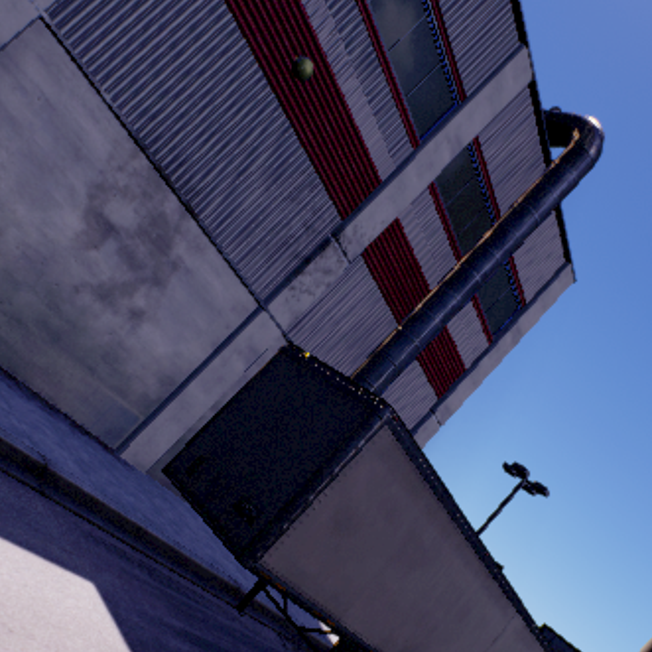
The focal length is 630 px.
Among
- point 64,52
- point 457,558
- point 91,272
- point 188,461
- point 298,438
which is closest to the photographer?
point 298,438

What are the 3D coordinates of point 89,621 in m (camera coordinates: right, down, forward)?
(-2.34, 2.94, 5.91)

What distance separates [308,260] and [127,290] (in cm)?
454

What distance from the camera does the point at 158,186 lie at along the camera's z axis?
13.4 meters

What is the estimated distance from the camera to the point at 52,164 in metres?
12.1

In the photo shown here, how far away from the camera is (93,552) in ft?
25.8

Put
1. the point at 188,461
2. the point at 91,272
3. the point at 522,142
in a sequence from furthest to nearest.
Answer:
the point at 522,142 → the point at 91,272 → the point at 188,461

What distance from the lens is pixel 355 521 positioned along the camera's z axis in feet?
28.5

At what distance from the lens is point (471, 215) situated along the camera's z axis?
1953 centimetres

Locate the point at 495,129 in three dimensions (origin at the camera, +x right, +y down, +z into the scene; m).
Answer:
(4.78, -5.34, 18.70)

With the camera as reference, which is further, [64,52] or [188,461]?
[64,52]

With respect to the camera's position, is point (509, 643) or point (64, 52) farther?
point (509, 643)

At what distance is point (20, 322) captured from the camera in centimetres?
1254

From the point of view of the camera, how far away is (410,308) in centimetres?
1912

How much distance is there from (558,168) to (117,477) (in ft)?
47.3

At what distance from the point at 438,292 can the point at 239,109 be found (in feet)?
22.6

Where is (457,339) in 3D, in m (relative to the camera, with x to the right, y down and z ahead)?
(4.41, 0.58, 21.03)

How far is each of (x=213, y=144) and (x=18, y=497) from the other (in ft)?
28.3

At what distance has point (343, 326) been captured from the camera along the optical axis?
17.7m

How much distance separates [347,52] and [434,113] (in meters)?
3.29

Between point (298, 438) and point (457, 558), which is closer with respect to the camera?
point (298, 438)

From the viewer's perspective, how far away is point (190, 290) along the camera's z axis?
14524mm

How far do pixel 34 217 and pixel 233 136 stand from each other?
4346 mm
